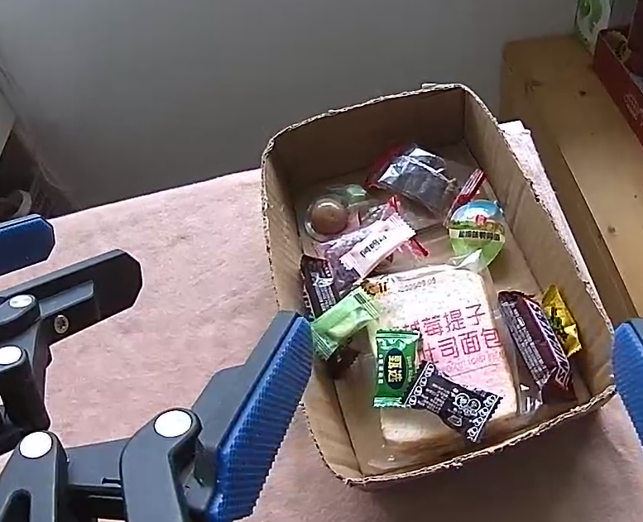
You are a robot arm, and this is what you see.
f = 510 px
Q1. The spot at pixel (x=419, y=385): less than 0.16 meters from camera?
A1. No

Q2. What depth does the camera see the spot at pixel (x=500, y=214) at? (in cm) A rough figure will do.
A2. Roughly 34 centimeters

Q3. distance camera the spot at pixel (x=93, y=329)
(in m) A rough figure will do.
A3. Roughly 0.41 meters

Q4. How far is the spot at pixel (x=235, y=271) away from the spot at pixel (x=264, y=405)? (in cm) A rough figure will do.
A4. Roughly 31 centimeters

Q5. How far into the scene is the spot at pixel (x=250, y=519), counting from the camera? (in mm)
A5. Roughly 303 millimeters

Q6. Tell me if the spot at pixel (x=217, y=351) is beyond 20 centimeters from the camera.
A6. Yes

